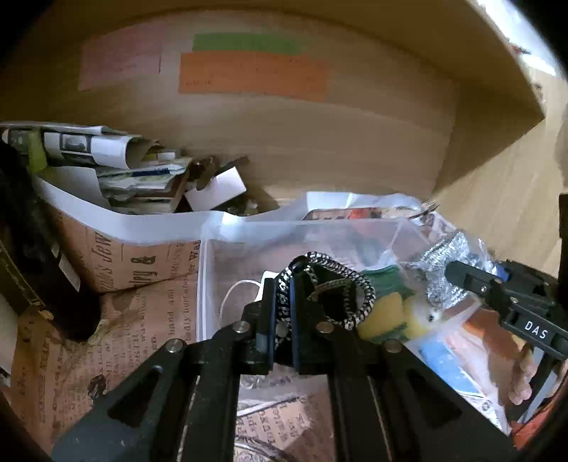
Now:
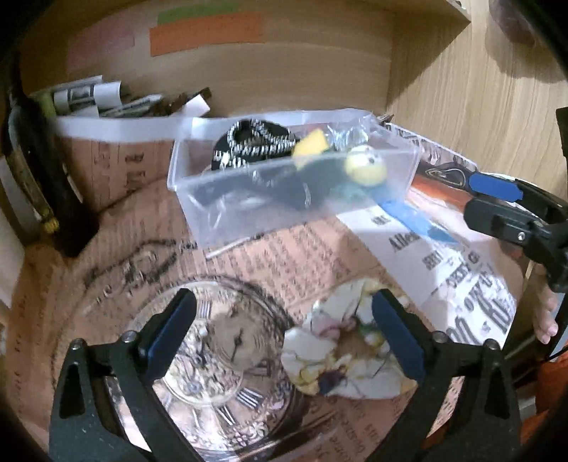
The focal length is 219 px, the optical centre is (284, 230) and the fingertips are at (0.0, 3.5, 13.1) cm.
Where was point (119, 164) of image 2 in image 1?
[124, 261]
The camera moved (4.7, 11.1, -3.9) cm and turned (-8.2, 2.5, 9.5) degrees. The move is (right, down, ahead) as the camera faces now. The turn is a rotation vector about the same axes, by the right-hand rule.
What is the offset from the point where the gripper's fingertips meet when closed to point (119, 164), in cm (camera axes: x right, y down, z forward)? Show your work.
Match in image 1: (124, 261)
Lens distortion: too large to triangulate
Depth by eye ≈ 20.0 cm
Right of the camera ≈ -19.9 cm
Down from the camera ≈ -8.0 cm
From the fingertips = (right, down, depth) − fingertips = (-19.9, -8.0, 20.0) − (0.0, 3.5, 13.1) = (-19.9, -11.5, 6.9) cm
Between the fingers? no
